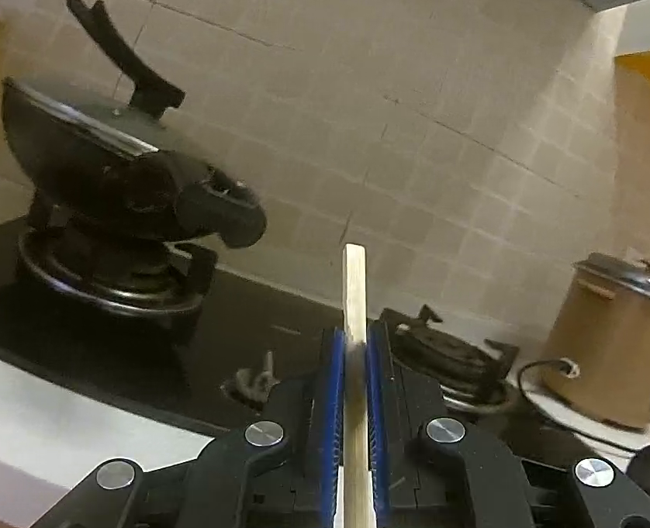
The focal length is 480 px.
Operator: Locate the single wooden chopstick and estimate the distance from the camera (inches). Write "n/a" for anything that's not in the picture.
Robot: (354, 445), 5.0 in
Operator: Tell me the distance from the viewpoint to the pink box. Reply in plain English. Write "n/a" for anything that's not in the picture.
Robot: n/a
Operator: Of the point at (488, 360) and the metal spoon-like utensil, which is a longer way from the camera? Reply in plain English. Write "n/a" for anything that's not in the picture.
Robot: n/a
Operator: Is the point at (295, 412) farther from the camera than the point at (81, 108), or is it the other way around? Reply in plain English.
Robot: The farther one is the point at (81, 108).
Operator: If you stretched a string from the point at (84, 20) straight to the point at (477, 447), how long would it be? Reply in plain English.
Robot: Approximately 17.6 in.
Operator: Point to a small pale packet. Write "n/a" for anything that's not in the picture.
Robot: n/a
